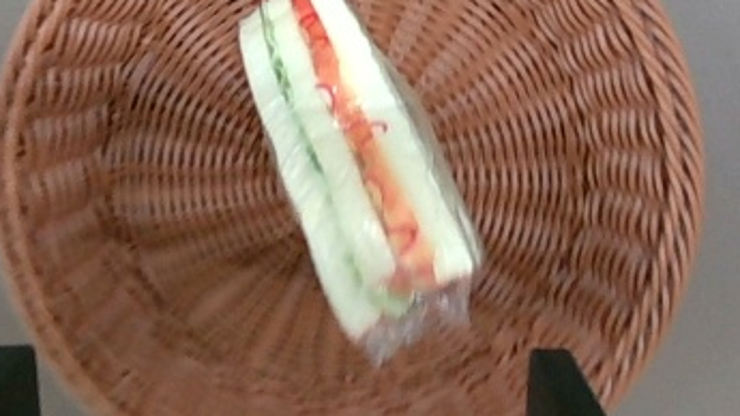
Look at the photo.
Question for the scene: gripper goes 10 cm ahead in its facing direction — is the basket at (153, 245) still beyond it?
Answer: yep
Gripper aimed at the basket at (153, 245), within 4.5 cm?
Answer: nope
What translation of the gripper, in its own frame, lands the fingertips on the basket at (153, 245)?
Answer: 7.9 cm left / 5.5 cm down / 21.9 cm forward
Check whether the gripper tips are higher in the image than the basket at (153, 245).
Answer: nope
